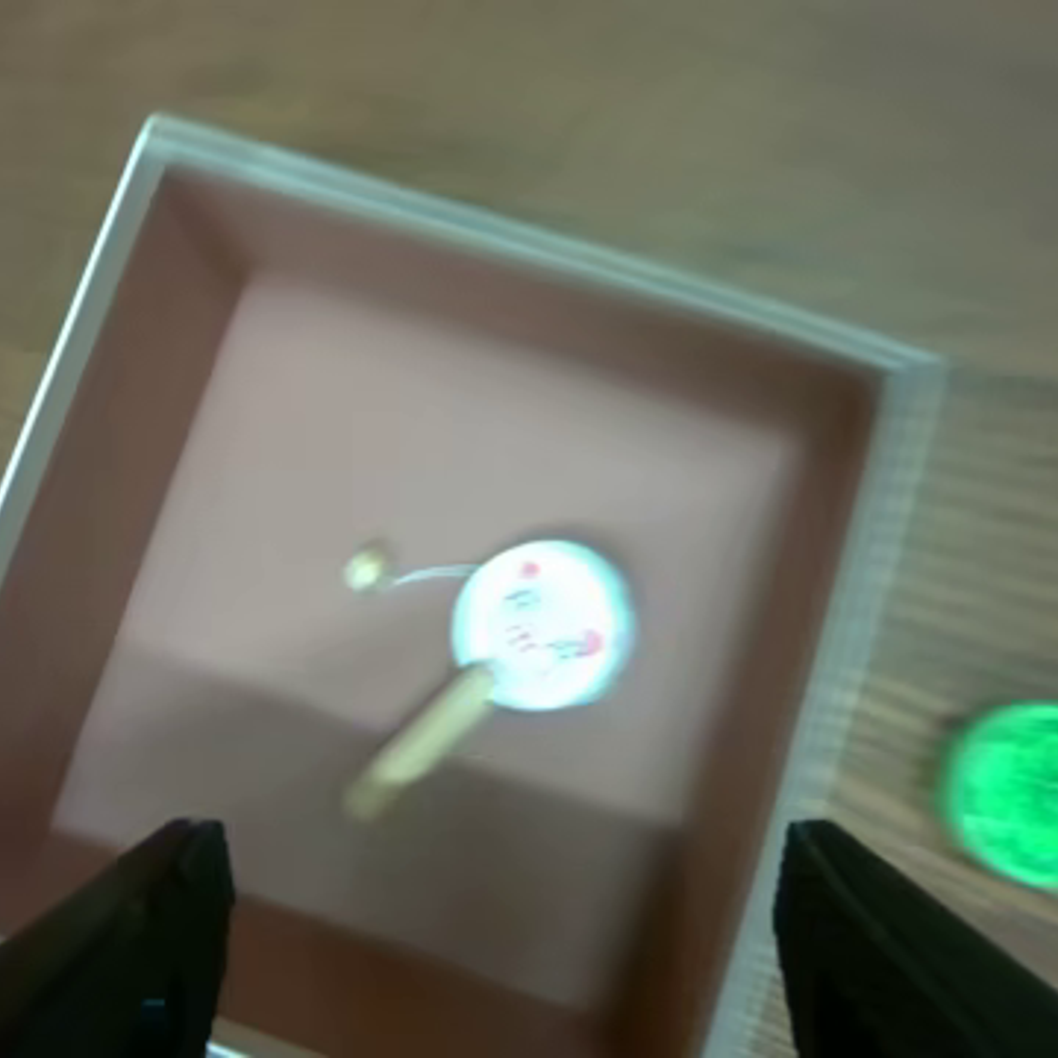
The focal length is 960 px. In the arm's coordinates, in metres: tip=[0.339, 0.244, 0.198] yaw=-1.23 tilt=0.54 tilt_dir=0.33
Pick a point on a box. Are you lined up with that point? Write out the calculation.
Box: pixel (360, 365)
Going straight down, the gripper lands at: (482, 715)
Error right in the picture ≈ -0.040 m
Error up in the picture ≈ 0.111 m
Picture right, in the arm's axes = (cos(yaw), sin(yaw)) = (cos(-1.23), sin(-1.23)) = (0.334, -0.942)
Picture up, in the arm's axes = (-sin(yaw), cos(yaw)) = (0.942, 0.334)
Move = error right * picture right + error up * picture up = -0.040 * (0.334, -0.942) + 0.111 * (0.942, 0.334) = (0.091, 0.075) m
Target = tip + move = (0.339, 0.244) + (0.091, 0.075) = (0.430, 0.319) m
Distance to move = sqrt(0.091^2 + 0.075^2) = 0.118 m
Lined up (within 0.02 m)? 0.118 >= 0.02, so no
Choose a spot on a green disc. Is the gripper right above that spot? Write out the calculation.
Green disc: pixel (1044, 774)
Going straight down, the gripper lands at: (482, 715)
Error right in the picture ≈ 0.161 m
Error up in the picture ≈ -0.015 m
Picture right, in the arm's axes = (cos(yaw), sin(yaw)) = (cos(-1.23), sin(-1.23)) = (0.334, -0.942)
Picture up, in the arm's axes = (-sin(yaw), cos(yaw)) = (0.942, 0.334)
Move = error right * picture right + error up * picture up = 0.161 * (0.334, -0.942) + (-0.015) * (0.942, 0.334) = (0.040, -0.157) m
Target = tip + move = (0.339, 0.244) + (0.040, -0.157) = (0.379, 0.087) m
Distance to move = sqrt(0.040^2 + (-0.157)^2) = 0.162 m
Lined up (within 0.02 m)? 0.162 >= 0.02, so no
